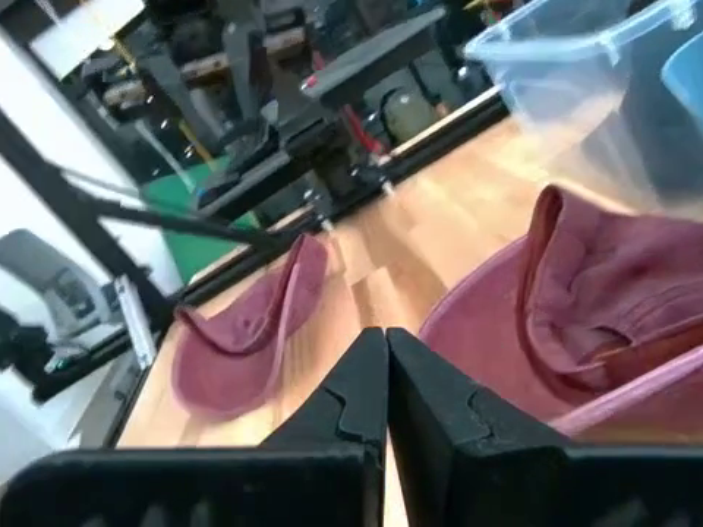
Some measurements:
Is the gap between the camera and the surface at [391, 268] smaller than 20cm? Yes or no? no
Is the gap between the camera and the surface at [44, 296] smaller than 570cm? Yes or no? yes
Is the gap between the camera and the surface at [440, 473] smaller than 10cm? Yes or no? yes
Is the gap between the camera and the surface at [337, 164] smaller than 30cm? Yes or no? no
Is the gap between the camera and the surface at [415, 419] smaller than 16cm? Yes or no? yes
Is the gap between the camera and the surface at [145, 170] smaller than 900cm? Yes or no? yes
